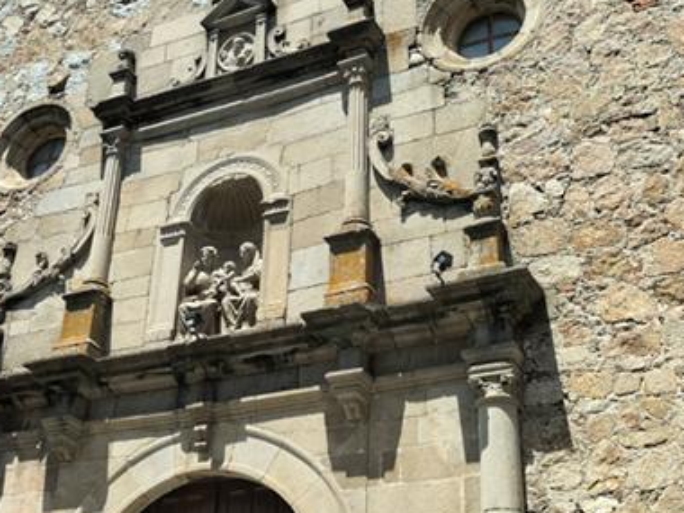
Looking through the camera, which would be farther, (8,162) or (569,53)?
(8,162)

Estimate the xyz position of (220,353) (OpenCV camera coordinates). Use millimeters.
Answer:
(-833, 665, 7448)

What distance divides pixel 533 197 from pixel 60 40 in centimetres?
518

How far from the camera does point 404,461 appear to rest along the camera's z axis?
21.9 feet

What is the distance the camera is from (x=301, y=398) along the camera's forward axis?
7162mm

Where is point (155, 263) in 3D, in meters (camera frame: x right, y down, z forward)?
(-1.42, 0.06, 8.30)

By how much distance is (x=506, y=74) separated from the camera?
25.4 ft

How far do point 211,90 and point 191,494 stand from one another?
10.5 feet

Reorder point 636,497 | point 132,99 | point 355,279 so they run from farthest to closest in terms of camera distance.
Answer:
point 132,99
point 355,279
point 636,497

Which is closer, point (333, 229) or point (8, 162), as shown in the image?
point (333, 229)

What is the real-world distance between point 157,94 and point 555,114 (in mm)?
3342

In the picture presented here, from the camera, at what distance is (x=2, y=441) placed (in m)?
8.17

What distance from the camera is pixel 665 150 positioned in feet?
22.7

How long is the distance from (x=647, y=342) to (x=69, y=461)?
4.14 m

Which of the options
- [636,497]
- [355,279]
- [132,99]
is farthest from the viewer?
[132,99]

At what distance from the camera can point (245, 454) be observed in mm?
7206

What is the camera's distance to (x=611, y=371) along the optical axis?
21.0 ft

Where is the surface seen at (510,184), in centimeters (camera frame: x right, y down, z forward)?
(112, -48, 734)

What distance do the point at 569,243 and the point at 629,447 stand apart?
1.40 m

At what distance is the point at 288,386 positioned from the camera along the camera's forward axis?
727cm

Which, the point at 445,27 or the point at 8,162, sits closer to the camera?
the point at 445,27

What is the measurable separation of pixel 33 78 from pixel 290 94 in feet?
9.92

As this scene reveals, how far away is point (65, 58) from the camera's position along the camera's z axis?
10.0m
